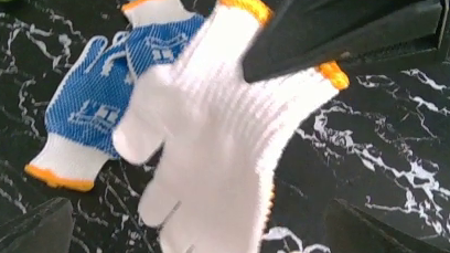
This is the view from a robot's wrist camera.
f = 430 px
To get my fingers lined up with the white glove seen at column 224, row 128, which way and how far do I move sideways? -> Compared with the fingertips, the white glove seen at column 224, row 128 sits off to the side by 0.5 inches to the right.
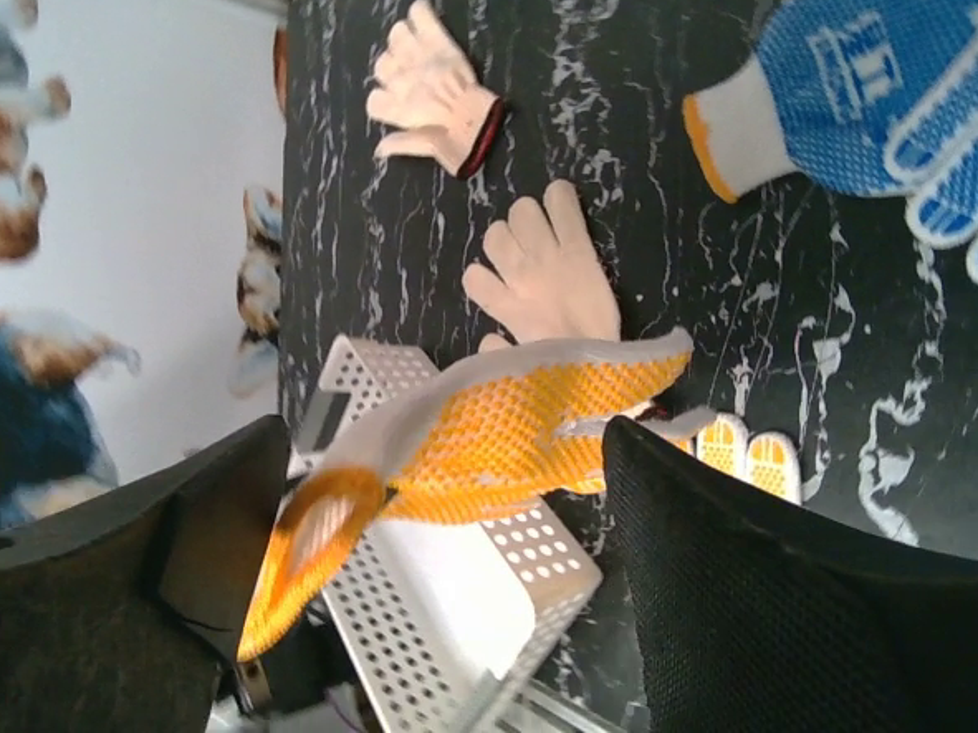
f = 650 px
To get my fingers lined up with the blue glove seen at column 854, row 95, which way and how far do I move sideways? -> Compared with the fingertips, the blue glove seen at column 854, row 95 sits off to the side by 7.9 inches to the right.
